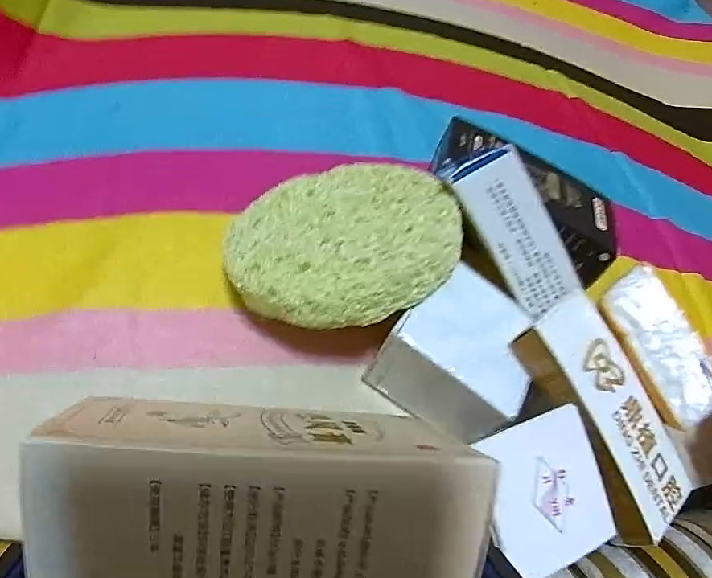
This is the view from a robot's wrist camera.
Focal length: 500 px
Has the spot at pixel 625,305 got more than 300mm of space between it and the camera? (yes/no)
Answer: No.
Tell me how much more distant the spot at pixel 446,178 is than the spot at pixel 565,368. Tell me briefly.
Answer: Estimated 28mm.
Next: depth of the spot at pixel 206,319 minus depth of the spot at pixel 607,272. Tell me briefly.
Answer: Something like -75mm.
